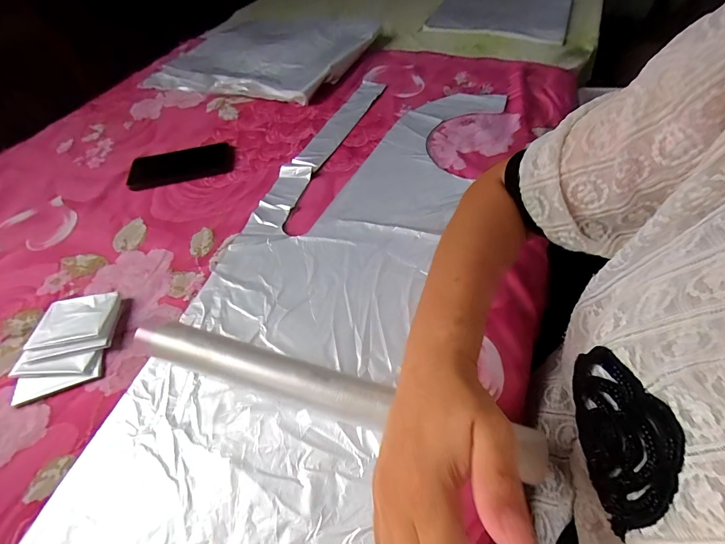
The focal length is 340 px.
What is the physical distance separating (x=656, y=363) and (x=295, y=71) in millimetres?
770

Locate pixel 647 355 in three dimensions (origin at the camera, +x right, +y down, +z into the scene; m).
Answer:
(0.154, 0.045, 0.186)

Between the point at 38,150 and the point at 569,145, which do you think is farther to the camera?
the point at 38,150

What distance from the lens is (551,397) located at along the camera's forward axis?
1.073 feet

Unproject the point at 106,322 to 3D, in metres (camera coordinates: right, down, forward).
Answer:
(-0.284, 0.056, 0.381)

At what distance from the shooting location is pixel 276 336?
369mm

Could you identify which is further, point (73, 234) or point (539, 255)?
point (73, 234)

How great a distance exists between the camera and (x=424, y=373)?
20.3 cm

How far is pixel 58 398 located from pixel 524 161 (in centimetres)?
49.2

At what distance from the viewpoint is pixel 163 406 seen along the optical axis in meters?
0.332

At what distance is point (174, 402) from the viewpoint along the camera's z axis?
33.3cm

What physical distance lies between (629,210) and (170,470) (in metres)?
0.419

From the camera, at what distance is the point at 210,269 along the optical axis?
1.430 ft

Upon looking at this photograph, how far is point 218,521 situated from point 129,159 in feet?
1.862

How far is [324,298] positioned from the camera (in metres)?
0.394

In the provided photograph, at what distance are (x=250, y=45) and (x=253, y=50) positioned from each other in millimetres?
40

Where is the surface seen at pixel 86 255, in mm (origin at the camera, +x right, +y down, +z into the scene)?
(-372, -22, 464)

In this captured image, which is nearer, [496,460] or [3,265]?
[496,460]

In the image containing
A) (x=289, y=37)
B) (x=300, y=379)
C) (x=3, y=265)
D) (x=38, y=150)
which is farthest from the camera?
(x=289, y=37)

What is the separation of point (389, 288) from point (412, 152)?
255mm

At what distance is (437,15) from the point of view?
781mm

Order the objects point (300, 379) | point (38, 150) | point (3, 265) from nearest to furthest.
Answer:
1. point (300, 379)
2. point (3, 265)
3. point (38, 150)

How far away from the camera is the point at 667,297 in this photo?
19.6 cm
